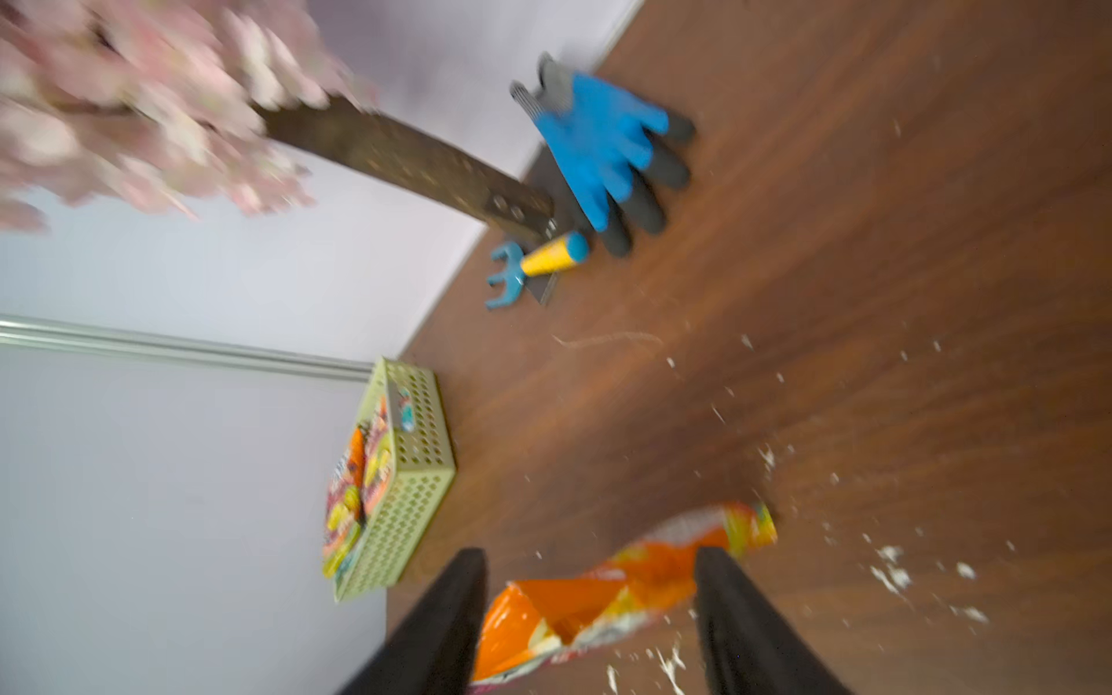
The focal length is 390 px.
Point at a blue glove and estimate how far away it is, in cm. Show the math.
Location: (600, 128)
Endpoints: (560, 169), (660, 108)
Size in pixels = √((660 - 560)² + (169 - 108)²) = 117 px
Physical size ≈ 9.9 cm
Distance from the camera = focal length · physical size / size in pixels = 390 · 9.9 / 117 = 33.0 cm
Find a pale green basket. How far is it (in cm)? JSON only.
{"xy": [384, 548], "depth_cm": 55.2}
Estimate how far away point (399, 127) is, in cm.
33.5
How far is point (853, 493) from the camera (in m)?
0.192
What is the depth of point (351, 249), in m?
0.595
